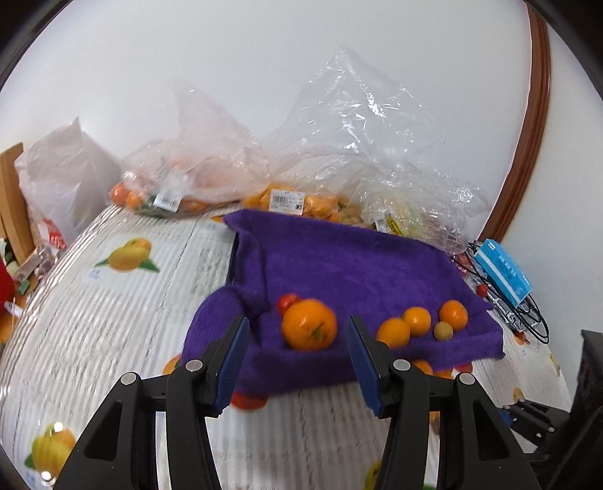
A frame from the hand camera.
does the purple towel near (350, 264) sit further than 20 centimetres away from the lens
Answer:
yes
